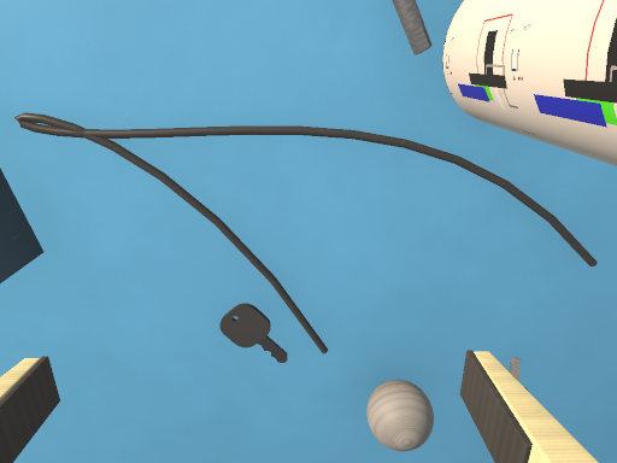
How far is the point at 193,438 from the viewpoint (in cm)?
28.0

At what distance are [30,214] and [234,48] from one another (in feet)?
0.460

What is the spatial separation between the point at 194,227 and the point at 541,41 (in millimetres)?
174

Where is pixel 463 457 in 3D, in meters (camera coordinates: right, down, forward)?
(0.111, 0.162, 0.288)

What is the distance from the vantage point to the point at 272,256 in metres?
0.225

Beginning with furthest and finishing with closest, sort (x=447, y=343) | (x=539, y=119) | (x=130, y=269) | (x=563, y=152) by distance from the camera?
(x=447, y=343) > (x=130, y=269) > (x=563, y=152) > (x=539, y=119)

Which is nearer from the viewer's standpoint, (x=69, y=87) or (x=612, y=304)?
(x=69, y=87)

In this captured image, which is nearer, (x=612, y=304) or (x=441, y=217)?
(x=441, y=217)

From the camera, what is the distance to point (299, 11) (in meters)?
0.178

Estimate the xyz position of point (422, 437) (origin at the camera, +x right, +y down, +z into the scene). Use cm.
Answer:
(6.5, 11.7, 22.8)

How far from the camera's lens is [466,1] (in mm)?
167

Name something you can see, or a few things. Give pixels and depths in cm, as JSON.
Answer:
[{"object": "can", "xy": [539, 70], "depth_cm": 10.8}, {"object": "ball", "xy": [400, 415], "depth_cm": 22.7}, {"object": "key", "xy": [251, 329], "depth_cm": 24.1}]

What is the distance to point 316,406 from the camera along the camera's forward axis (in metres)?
0.269

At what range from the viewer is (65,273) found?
0.229 meters

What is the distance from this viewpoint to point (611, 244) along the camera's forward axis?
22.3 cm

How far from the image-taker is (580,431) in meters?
0.279

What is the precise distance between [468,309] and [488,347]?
33 mm

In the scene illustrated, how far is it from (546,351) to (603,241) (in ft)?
0.252
